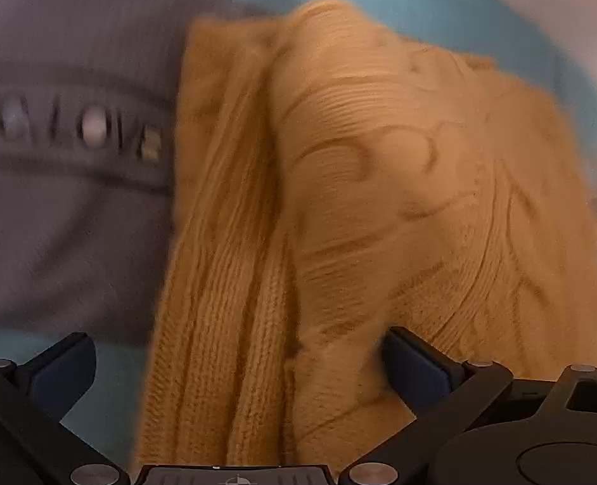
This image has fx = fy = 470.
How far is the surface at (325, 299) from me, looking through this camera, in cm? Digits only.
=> 15.0
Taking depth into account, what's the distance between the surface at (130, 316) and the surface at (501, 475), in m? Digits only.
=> 0.144
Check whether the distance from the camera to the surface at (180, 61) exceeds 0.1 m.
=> yes
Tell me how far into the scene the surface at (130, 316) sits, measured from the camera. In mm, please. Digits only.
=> 169
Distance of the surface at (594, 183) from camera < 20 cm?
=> no
